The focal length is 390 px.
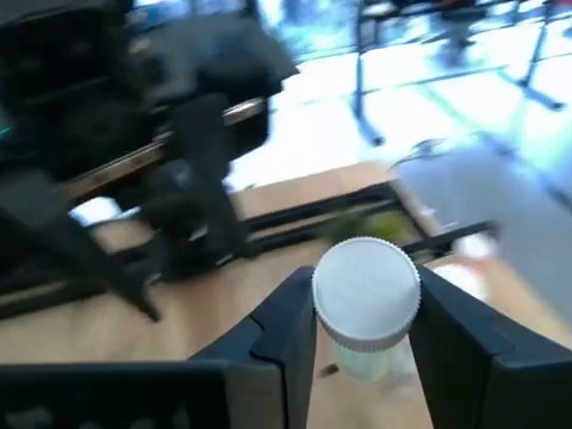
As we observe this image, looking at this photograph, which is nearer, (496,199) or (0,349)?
(0,349)

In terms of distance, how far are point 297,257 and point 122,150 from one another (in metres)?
0.46

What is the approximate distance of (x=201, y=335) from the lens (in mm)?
536

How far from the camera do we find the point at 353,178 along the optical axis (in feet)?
2.50

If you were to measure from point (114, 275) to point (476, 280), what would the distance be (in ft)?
0.76

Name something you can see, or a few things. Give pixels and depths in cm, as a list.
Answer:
- white cap (366, 292): 8.8 cm

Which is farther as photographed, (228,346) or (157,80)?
(157,80)

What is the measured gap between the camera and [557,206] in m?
1.83

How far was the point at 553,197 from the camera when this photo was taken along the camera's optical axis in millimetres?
1884

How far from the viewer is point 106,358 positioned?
52.9cm

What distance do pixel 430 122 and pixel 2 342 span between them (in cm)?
256.9

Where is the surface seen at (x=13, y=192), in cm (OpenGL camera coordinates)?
(-10.3, 0.8, -15.7)

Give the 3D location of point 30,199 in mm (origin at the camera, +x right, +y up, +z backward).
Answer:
(-99, 6, -160)

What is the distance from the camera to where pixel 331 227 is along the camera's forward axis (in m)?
0.53

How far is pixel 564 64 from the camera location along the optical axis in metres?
3.04

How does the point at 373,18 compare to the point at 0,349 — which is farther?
the point at 373,18

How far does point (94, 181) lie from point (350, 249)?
0.13m

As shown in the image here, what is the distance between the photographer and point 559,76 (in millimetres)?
2890
